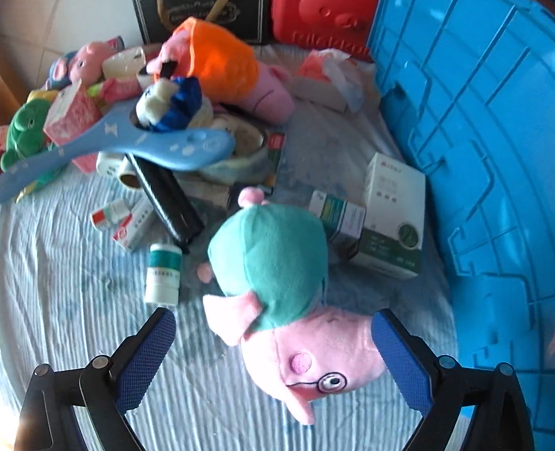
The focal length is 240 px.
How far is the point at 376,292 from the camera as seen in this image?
24.9 centimetres

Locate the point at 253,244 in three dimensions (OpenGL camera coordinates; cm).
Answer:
(-1.7, -1.3, -17.0)

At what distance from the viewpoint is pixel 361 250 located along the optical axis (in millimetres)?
232

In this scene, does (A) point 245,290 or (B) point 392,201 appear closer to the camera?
(A) point 245,290

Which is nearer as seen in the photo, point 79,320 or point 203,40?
point 203,40

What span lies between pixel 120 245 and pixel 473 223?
13.98 inches

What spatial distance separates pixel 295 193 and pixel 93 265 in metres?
0.27

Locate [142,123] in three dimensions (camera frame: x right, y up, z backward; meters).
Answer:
(-0.143, 0.111, -0.214)

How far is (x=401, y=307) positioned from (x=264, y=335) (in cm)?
17.2

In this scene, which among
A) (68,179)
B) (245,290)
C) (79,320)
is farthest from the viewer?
(68,179)

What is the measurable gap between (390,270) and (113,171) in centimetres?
36.5

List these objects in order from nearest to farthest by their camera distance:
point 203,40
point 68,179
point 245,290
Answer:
point 245,290 < point 203,40 < point 68,179

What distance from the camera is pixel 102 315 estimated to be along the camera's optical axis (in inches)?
8.50

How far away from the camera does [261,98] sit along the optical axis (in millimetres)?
274

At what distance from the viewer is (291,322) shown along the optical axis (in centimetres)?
16.6

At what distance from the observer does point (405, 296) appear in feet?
0.82

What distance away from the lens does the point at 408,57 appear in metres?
0.20

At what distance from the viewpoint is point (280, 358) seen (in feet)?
0.53

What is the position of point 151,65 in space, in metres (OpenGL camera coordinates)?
(-0.142, 0.187, -0.208)

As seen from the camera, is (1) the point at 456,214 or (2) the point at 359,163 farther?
(2) the point at 359,163

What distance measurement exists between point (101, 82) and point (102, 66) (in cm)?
3.3

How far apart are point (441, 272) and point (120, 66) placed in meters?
0.60

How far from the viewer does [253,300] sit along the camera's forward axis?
162 mm
